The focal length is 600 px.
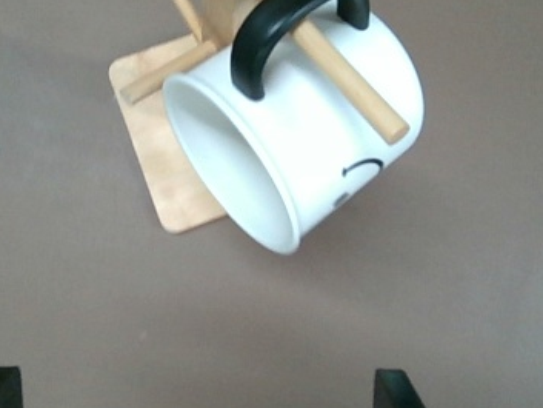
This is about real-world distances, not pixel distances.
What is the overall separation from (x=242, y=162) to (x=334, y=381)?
0.901 ft

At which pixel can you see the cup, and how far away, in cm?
(316, 147), 24.1 cm

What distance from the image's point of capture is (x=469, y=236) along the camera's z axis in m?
0.55

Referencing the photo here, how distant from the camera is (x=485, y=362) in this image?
1.781 feet

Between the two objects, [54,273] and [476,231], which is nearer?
[54,273]

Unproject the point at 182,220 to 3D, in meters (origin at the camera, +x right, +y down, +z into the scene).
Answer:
(-0.078, 0.014, 0.516)

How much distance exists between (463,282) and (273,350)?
0.18m

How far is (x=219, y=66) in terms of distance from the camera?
24.0cm

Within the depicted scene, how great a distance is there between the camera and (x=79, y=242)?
1.685ft

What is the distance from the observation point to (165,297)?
0.52 metres

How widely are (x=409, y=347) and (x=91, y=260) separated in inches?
11.37

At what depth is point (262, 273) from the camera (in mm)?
528

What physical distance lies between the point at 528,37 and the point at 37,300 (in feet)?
1.67

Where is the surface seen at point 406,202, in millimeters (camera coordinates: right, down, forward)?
(121, -2, 546)

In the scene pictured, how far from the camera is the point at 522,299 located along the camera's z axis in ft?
1.81

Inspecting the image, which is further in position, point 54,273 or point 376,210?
point 376,210

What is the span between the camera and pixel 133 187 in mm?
522
